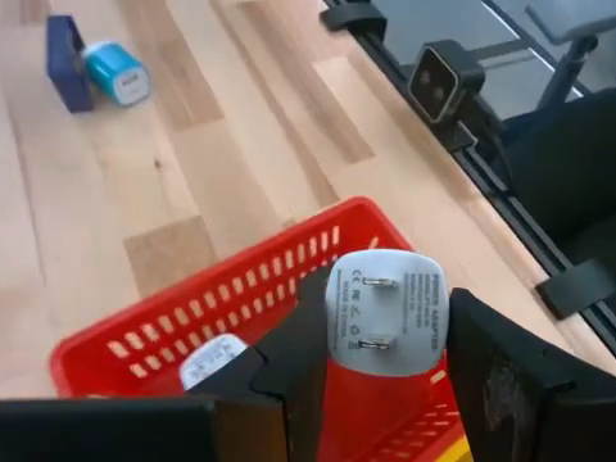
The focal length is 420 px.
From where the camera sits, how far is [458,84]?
27.7 cm

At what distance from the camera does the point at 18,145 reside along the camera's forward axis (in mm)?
292

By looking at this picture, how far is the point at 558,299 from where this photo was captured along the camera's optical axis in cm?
24.1

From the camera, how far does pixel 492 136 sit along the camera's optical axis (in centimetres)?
28.0

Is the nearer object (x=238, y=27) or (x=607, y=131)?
(x=238, y=27)

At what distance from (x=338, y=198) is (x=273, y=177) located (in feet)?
0.15

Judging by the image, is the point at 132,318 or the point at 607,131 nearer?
the point at 132,318

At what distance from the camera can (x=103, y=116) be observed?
31.0cm

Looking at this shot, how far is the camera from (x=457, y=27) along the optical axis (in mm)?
1916

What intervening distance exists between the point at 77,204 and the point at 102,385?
0.13 metres

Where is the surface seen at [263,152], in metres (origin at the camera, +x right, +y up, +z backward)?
(-0.030, 0.056, -0.300)

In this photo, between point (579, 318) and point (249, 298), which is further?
point (579, 318)

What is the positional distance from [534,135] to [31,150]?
0.74 metres

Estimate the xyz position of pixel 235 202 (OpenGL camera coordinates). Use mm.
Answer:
(-46, 19, -277)

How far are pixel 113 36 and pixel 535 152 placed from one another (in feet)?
2.13

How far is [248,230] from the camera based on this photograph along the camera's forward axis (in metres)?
0.27

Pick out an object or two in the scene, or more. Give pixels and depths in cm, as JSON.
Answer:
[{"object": "white two-pronged plug charger", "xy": [385, 308], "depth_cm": 9.7}, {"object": "blue block", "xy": [60, 59], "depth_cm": 29.1}, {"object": "red basket", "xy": [213, 322], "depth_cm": 21.1}]

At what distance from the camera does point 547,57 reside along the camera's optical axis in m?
1.83
